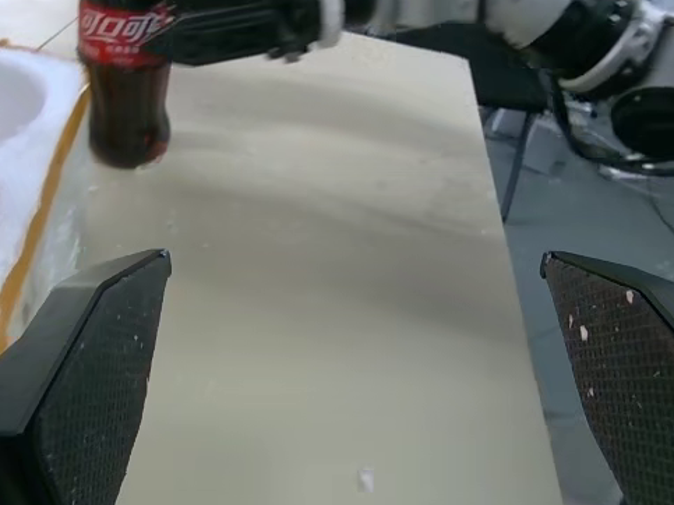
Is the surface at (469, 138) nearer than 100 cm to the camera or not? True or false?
true

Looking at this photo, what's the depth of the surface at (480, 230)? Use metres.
about 0.405 m

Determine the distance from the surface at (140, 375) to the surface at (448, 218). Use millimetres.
about 345 mm

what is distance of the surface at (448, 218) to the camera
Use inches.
about 16.1 in

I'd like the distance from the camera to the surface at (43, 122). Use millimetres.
about 227 mm

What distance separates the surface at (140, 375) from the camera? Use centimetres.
about 8.6 cm

